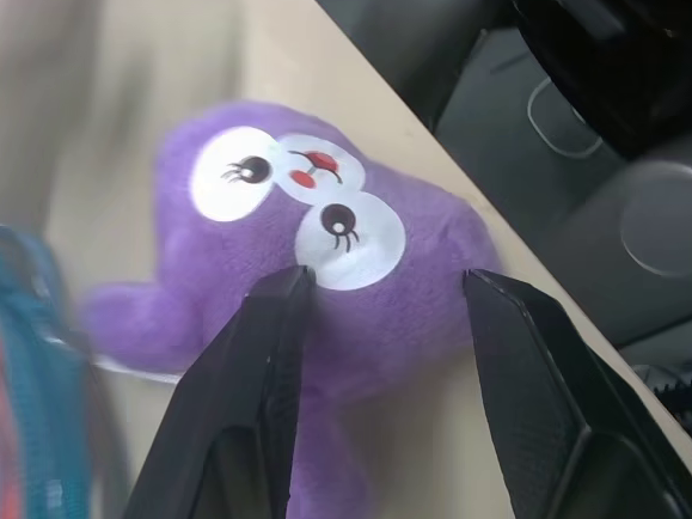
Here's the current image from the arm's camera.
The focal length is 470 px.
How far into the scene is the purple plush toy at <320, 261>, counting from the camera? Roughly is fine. Roughly 4 inches.
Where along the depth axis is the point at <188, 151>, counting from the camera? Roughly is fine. Roughly 5 inches.
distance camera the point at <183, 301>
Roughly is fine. Roughly 5 inches.
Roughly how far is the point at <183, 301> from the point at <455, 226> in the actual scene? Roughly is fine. Roughly 3 inches.
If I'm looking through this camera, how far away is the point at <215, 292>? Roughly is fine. Roughly 5 inches.
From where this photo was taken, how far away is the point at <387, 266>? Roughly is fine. Roughly 4 inches.
